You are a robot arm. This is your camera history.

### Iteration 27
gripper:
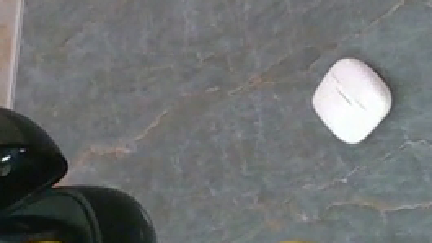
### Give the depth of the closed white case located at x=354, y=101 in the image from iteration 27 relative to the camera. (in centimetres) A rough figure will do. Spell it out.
thirty-eight centimetres


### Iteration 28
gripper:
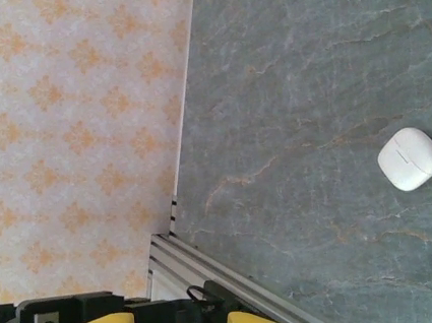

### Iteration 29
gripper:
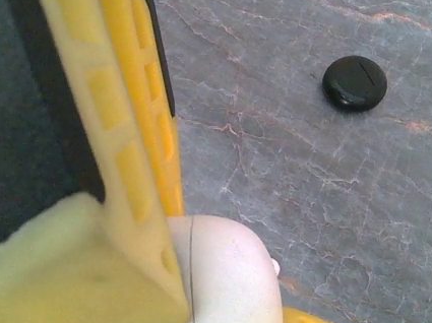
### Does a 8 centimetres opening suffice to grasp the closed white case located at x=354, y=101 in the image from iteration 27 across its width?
yes

